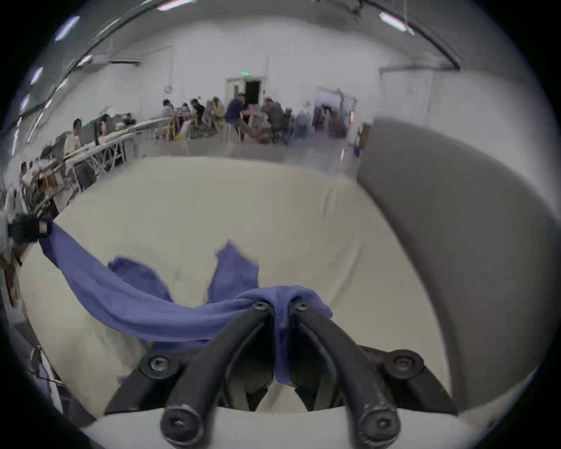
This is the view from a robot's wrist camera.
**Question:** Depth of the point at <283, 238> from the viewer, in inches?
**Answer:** 21.6 inches

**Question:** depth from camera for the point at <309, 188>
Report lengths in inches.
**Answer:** 34.4 inches

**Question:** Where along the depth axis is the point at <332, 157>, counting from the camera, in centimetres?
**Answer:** 384.8 centimetres

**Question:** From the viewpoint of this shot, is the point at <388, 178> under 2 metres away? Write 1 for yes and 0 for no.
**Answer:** 1

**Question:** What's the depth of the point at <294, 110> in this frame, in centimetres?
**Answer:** 539.4 centimetres

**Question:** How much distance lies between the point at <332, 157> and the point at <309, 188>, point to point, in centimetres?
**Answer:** 352.6 centimetres

